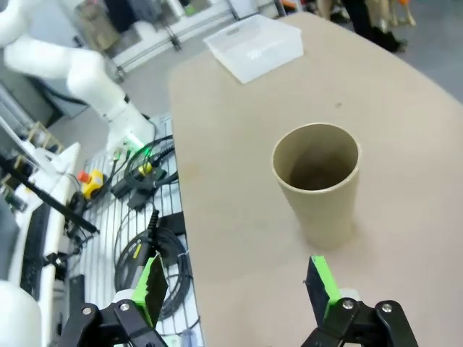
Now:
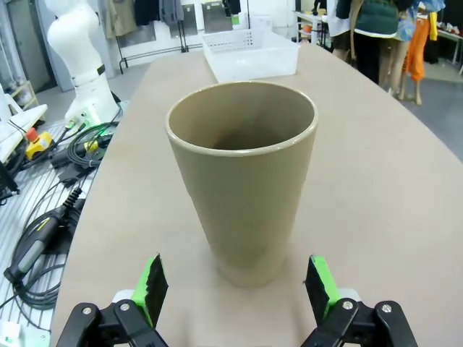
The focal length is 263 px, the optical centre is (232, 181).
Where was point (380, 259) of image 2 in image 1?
[412, 204]
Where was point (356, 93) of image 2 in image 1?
[361, 60]
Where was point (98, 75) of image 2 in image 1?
[126, 104]
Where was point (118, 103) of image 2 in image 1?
[149, 120]
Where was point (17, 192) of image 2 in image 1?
[98, 232]
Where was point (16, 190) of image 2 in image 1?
[96, 231]
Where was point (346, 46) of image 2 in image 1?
out of view
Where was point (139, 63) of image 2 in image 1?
[136, 66]
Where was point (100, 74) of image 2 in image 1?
[127, 102]
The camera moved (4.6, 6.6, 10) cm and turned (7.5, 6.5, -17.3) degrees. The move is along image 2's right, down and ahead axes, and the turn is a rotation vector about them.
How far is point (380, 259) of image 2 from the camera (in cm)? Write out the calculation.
Match in image 1: (412, 204)
Lens distortion: too large to triangulate
Depth ~ 22.9 cm
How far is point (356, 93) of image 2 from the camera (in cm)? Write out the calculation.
Match in image 1: (361, 60)
Lens distortion: too large to triangulate
Depth ~ 50.0 cm
